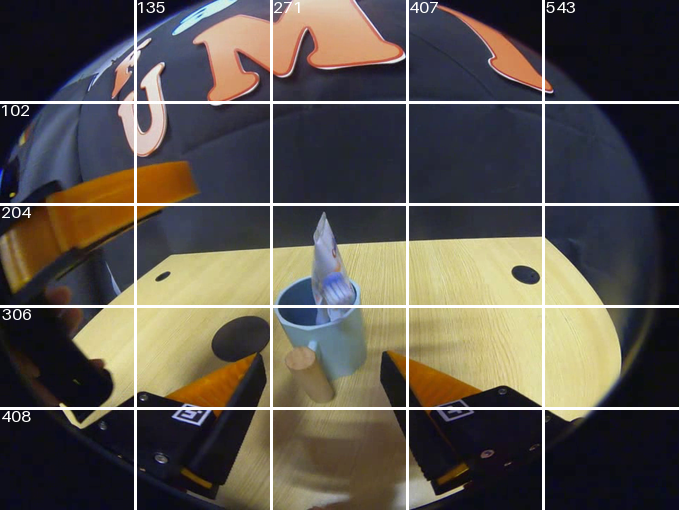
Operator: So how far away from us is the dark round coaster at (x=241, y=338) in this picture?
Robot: 25.6 cm
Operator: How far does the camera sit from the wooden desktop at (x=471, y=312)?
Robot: 23.0 cm
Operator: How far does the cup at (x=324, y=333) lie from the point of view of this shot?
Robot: 15.1 cm
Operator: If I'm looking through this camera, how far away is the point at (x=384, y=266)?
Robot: 36.1 cm
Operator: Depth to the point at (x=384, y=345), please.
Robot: 21.7 cm
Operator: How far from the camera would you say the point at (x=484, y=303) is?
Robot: 23.7 cm
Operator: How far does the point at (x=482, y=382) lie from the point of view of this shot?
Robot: 14.4 cm
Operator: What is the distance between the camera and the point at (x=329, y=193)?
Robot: 38.9 cm
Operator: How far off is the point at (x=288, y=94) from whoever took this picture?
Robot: 27.0 cm
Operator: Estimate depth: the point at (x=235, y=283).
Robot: 38.9 cm
